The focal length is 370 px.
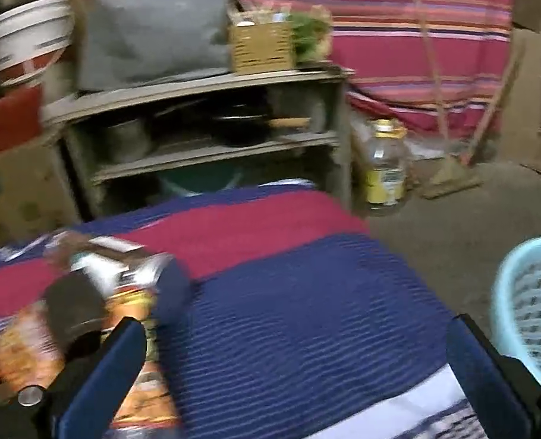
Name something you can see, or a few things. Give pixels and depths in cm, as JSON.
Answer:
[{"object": "dark cap", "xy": [74, 309], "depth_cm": 23.4}, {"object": "orange snack packet", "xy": [142, 392], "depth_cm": 19.4}]

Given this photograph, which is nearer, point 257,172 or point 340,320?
point 340,320

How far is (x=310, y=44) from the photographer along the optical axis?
0.975m

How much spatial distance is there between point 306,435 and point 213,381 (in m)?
0.076

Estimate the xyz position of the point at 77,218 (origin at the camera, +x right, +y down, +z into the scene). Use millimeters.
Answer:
(-479, -3, 823)

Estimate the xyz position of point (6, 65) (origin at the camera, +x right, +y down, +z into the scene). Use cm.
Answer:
(-79.2, -45.1, 80.9)

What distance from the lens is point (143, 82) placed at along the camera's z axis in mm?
925

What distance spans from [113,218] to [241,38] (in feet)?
2.081

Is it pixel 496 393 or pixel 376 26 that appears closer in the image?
pixel 496 393

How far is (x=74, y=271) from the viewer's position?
0.882 ft

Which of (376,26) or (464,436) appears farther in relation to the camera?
(376,26)

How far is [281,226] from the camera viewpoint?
374 millimetres

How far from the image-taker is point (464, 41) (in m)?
1.276

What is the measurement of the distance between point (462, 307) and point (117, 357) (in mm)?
1002

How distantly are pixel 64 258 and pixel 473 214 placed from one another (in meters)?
1.336

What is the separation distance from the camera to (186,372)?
245mm

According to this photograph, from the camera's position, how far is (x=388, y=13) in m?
1.206

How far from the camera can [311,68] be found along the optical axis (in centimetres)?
89.5
